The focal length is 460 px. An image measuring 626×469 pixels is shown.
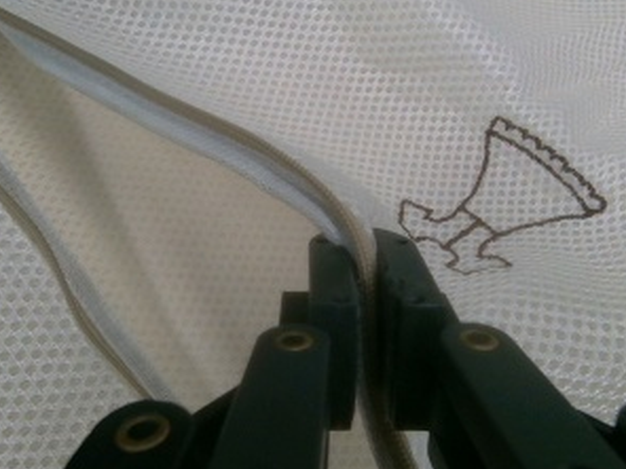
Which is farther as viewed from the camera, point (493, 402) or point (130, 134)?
point (130, 134)

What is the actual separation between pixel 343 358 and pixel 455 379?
20 mm

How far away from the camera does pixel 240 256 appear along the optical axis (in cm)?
16.3

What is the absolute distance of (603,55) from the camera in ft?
0.807

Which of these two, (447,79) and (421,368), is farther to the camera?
(447,79)

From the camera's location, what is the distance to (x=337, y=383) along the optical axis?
0.254 feet

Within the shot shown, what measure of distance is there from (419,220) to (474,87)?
71mm

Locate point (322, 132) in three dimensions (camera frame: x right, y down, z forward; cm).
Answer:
(0.4, -4.5, 20.2)

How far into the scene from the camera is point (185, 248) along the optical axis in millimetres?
166

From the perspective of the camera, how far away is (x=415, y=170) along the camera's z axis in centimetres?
20.3

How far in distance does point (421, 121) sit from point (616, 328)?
0.114 metres

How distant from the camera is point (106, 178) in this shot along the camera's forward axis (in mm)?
172

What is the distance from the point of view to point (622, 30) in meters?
0.253

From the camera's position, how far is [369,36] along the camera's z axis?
20.9 cm

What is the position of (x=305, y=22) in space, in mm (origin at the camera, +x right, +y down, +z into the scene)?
(-3, -95, 205)

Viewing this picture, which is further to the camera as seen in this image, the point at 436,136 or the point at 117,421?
the point at 436,136

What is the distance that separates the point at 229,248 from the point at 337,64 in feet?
0.332
